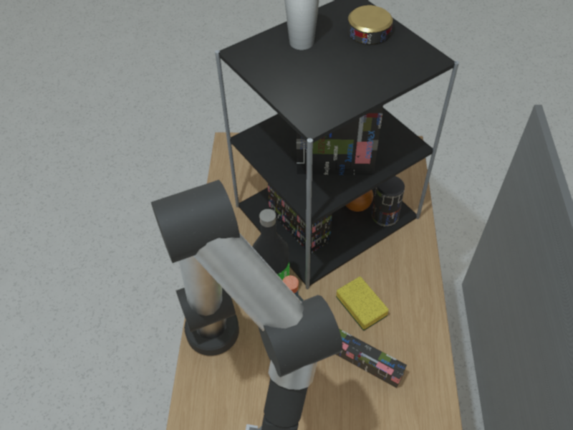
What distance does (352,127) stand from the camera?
1.16 metres

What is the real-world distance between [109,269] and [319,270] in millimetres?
1245

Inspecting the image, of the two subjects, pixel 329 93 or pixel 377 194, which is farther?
pixel 377 194

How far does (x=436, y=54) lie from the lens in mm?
1136

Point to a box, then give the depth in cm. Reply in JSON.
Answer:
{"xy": [372, 360], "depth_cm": 121.9}

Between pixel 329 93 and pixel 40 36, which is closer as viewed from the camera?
pixel 329 93

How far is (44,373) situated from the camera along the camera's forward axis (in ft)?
6.92

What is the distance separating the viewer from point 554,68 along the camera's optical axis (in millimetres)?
3065

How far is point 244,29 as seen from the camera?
3.32 meters

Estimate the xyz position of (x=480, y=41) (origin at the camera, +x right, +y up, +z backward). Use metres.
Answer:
(1.039, 0.924, -3.210)

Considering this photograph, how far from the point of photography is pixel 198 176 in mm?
2658

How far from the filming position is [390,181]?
4.583 ft

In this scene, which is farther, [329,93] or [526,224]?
[526,224]

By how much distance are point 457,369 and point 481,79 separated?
158.0 centimetres

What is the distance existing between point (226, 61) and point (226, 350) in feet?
1.96

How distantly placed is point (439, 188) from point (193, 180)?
1069 mm

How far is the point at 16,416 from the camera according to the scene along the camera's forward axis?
79.31 inches

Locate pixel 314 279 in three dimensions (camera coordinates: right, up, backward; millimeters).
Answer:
(63, -147, -1381)
